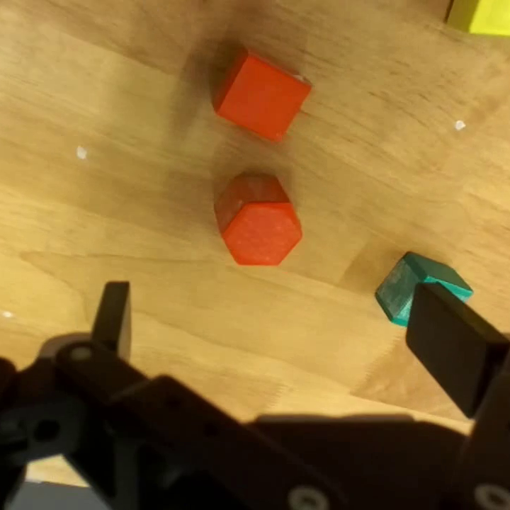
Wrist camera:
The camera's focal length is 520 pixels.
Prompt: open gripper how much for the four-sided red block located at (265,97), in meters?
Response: around 0.034 meters

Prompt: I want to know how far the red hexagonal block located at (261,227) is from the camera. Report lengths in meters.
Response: around 0.237 meters

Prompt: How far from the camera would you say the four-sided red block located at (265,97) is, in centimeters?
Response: around 21.7 centimeters

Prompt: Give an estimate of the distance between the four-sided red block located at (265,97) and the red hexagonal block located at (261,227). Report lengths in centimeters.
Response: around 5.7 centimeters

